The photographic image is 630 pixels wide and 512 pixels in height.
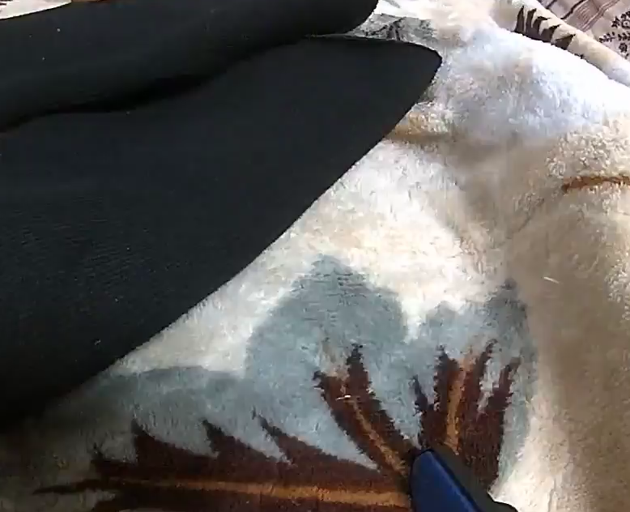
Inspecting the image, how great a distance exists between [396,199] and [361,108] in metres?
0.033

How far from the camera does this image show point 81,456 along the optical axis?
93 millimetres

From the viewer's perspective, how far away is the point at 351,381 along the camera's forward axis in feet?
0.399

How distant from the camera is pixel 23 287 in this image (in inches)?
4.10

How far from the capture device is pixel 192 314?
125 millimetres

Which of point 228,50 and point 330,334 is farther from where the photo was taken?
point 228,50

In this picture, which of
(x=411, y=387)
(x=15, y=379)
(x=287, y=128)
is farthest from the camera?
(x=287, y=128)

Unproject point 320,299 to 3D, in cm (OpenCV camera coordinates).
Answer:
(0.2, 1.2, 13.8)

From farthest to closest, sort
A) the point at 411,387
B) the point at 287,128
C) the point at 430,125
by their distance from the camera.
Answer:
the point at 430,125 → the point at 287,128 → the point at 411,387

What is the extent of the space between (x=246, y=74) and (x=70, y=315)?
0.414ft

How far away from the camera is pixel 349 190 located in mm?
172

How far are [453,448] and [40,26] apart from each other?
9.69 inches

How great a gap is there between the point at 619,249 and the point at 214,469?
11.3 centimetres

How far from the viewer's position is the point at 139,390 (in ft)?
0.352

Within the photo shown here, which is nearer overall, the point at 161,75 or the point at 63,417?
the point at 63,417

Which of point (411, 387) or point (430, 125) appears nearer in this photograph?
point (411, 387)

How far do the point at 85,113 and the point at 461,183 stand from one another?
140 mm

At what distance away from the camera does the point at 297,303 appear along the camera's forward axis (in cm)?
13.5

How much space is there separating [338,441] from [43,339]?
0.235 ft

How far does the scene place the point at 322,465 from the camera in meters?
0.104

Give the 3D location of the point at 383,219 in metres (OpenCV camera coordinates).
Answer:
(0.023, -0.012, 0.165)

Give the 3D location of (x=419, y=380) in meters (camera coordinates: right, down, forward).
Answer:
(0.028, 0.031, 0.126)

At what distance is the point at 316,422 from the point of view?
0.366 ft
